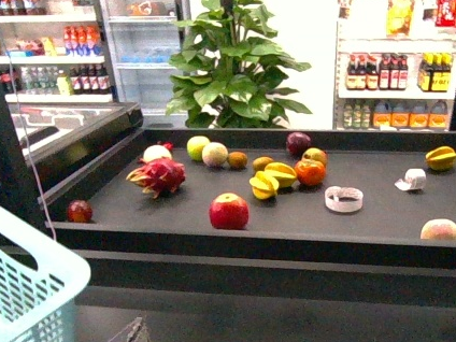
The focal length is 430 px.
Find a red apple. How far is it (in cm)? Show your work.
Position in the image: (229, 211)
Opposite edges: (209, 210), (248, 211)
Apparent size = sqrt((248 - 209)^2 + (211 - 210)^2) = 39 px
True size ≈ 9.2 cm
Distance from the camera = focal length * true size / apparent size = 430 * 9.2 / 39 = 101.4 cm
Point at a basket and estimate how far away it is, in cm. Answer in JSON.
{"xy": [14, 305], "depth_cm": 56.6}
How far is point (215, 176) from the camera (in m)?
1.28
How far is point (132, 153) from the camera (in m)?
1.42
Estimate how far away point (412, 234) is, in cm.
96.7
